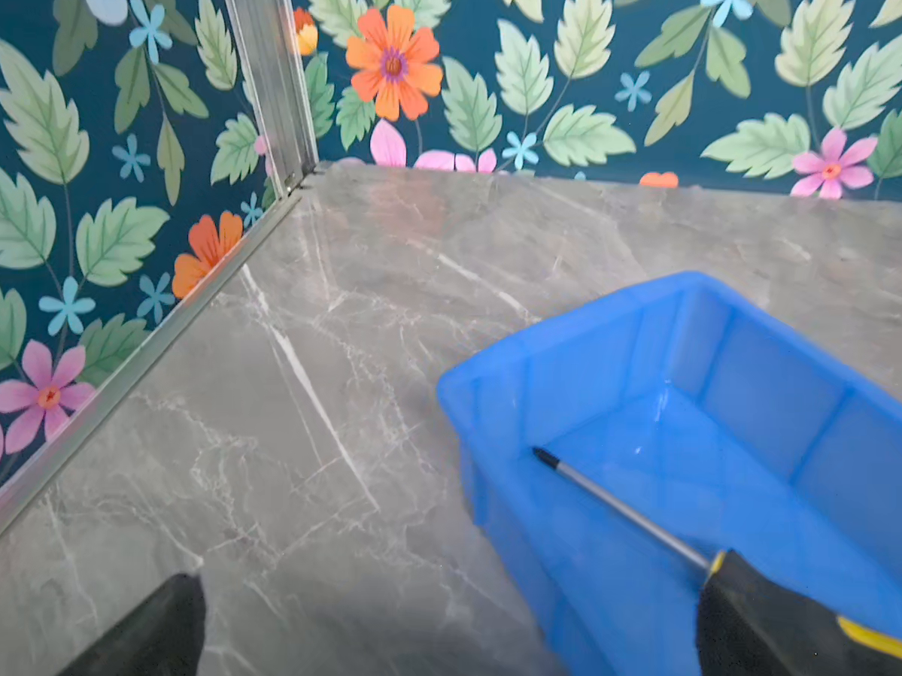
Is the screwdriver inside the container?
Yes, it is.
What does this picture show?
A gripper's dark fingers are at a blue plastic bin holding a screwdriver with a yellow and black handle, on a grey marbled surface with floral panels behind it.
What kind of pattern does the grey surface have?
Marble-like with white veins.
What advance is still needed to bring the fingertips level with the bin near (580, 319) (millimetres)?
117 millimeters
